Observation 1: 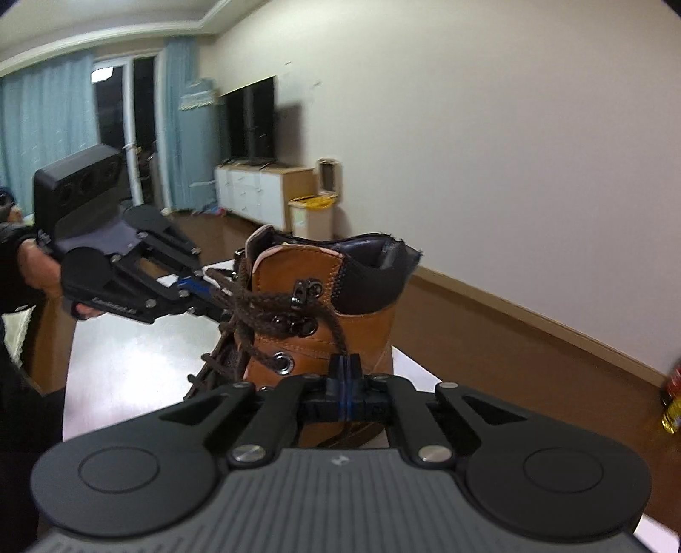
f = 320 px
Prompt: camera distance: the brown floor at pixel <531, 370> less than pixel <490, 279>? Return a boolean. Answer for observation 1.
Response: true

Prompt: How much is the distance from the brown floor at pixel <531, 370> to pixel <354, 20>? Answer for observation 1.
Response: 2.42 m

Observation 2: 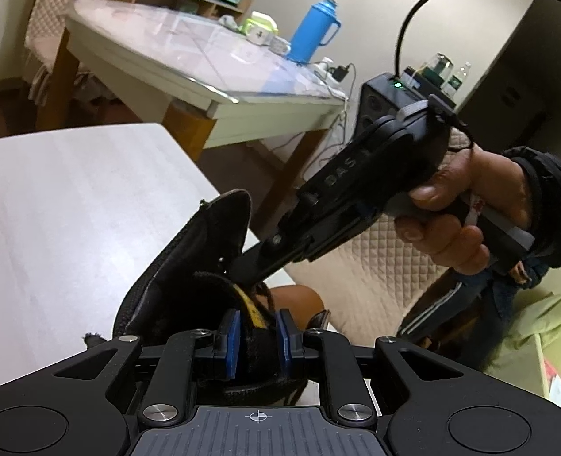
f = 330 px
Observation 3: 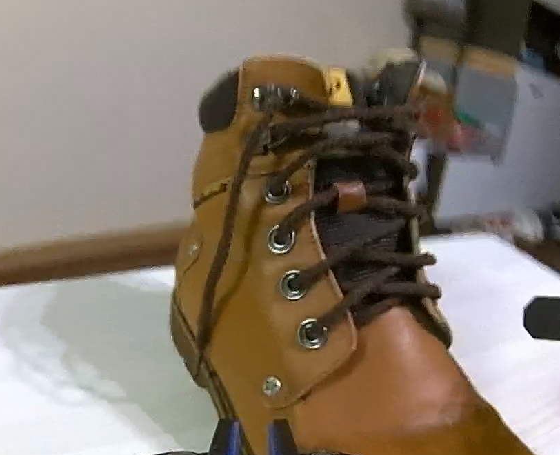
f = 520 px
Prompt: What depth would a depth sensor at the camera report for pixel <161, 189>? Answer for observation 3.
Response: 2.15 m

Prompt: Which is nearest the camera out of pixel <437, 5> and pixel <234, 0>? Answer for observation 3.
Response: pixel <234, 0>

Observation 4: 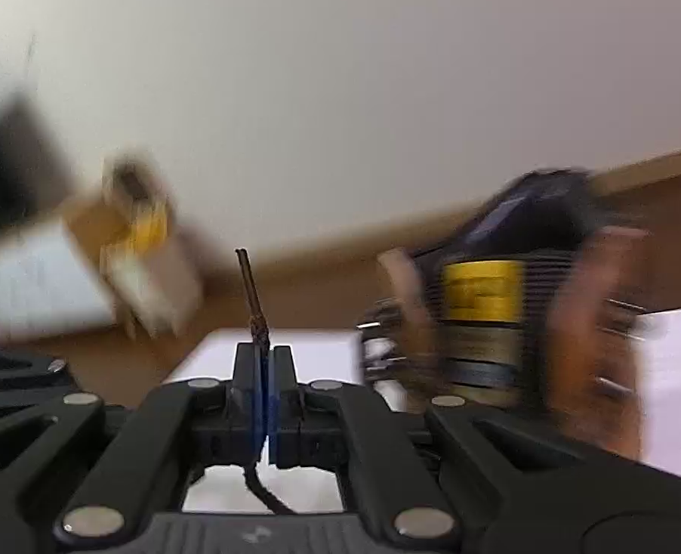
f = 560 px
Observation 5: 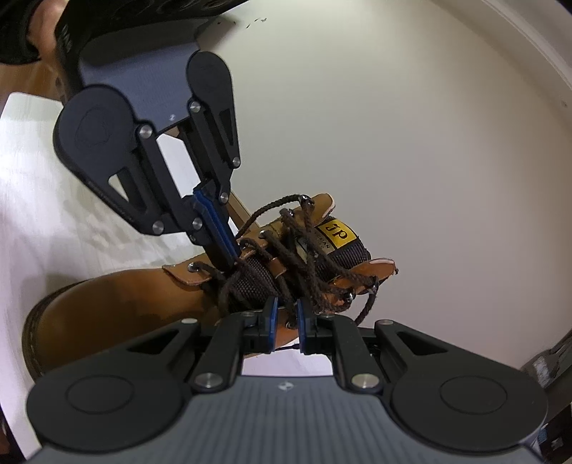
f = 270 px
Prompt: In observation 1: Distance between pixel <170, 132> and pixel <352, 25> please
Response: 2.65 m

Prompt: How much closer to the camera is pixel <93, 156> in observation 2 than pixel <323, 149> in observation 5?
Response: 1.38 m

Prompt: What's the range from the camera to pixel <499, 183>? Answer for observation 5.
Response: 1.35 m

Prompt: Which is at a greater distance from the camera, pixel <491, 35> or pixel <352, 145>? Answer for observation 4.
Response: pixel <352, 145>

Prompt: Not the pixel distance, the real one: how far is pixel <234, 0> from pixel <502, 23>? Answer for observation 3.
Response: 1.52 m

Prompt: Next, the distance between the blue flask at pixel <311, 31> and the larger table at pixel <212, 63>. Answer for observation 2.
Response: 0.76 m

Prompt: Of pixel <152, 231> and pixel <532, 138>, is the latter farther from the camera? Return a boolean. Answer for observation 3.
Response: true

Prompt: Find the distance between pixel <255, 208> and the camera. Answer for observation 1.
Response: 2.55 m

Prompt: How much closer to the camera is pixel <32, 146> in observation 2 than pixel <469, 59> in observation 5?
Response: 0.85 m

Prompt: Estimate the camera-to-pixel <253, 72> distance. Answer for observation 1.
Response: 2.45 m

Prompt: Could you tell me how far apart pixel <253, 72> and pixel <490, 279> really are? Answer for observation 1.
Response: 2.79 m

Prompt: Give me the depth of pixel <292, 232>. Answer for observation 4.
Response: 2.27 m

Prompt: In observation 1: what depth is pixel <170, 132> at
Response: 3.10 m

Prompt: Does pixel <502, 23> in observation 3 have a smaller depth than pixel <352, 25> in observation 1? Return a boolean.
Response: false

